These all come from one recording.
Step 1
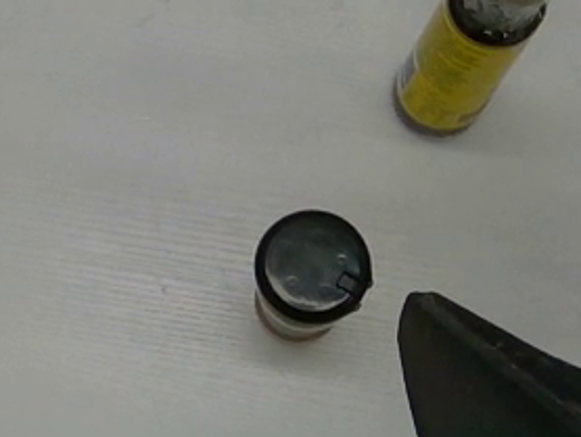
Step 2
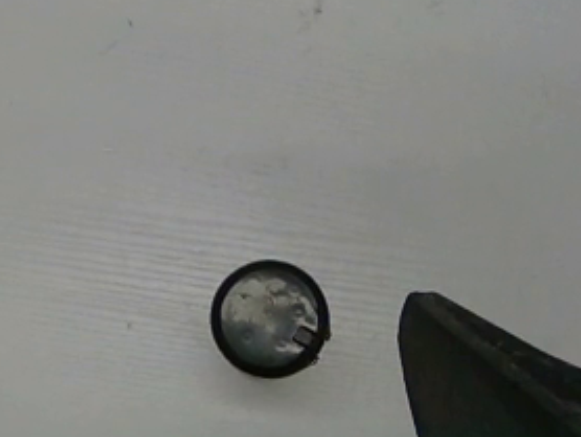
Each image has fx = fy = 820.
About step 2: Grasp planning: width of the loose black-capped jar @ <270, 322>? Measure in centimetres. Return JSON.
{"value_cm": 4.0}
